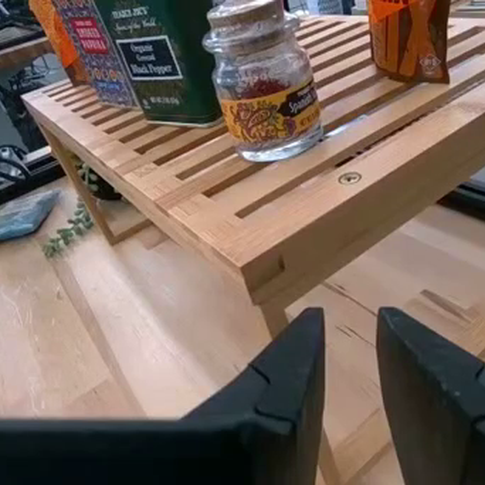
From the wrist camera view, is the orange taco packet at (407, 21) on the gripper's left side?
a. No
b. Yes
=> a
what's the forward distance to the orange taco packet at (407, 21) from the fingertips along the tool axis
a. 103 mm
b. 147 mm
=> b
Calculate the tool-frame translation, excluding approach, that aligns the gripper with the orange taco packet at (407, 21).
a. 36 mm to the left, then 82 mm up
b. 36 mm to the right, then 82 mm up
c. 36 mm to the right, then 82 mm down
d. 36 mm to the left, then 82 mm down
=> b
